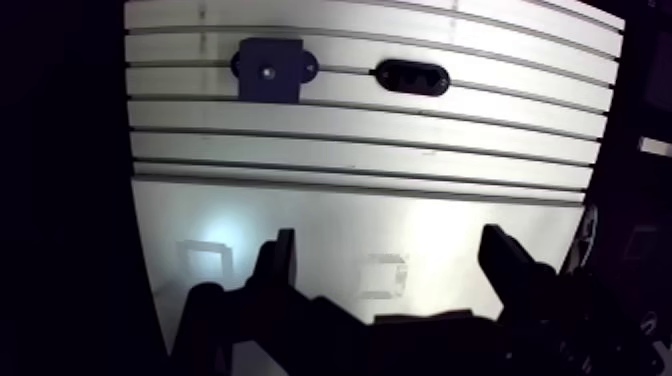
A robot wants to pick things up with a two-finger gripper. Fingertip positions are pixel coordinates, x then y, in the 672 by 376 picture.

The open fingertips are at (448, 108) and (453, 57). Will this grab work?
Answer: No

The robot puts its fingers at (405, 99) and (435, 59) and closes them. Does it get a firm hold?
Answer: Yes

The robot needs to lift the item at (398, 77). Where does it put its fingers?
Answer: [[412, 102], [417, 59]]

